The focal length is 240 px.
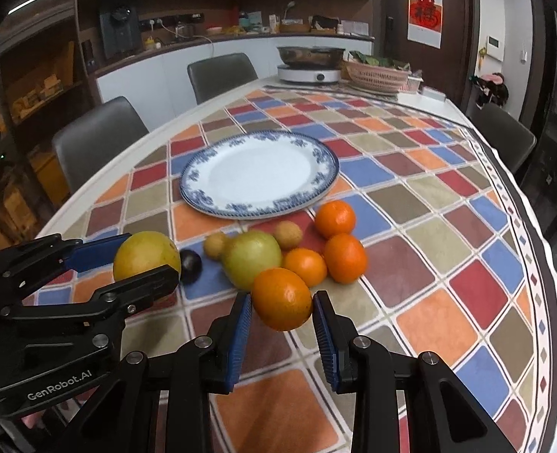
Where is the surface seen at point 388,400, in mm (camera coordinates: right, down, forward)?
(31, 48, 47)

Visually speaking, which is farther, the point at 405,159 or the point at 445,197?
the point at 405,159

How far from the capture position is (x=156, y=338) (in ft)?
0.54

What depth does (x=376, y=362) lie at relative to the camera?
6.4 cm

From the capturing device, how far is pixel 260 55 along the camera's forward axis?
154.2cm

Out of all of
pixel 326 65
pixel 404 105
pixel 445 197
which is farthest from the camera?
pixel 326 65

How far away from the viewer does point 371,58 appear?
2.314 ft

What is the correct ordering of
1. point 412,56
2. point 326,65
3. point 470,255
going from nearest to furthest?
point 470,255
point 326,65
point 412,56

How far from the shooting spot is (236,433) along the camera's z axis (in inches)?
4.45

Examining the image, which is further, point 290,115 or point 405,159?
point 290,115

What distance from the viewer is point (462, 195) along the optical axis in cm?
27.9

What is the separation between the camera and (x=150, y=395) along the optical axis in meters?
0.06

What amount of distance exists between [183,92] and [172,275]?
130.9 centimetres

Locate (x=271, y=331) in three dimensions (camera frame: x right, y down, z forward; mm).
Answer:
(-6, 81, 170)

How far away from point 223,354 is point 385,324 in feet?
0.48

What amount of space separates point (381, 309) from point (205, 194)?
234 mm

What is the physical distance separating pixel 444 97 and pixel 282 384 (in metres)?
1.17

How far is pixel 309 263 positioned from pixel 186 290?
0.375 ft

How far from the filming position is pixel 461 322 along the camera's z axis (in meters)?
0.15

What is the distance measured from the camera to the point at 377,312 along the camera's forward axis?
17.3 cm

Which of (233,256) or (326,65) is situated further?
(326,65)

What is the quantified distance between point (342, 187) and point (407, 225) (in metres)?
0.10

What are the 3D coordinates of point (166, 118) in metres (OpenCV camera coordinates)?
(-0.589, -0.574, 1.044)
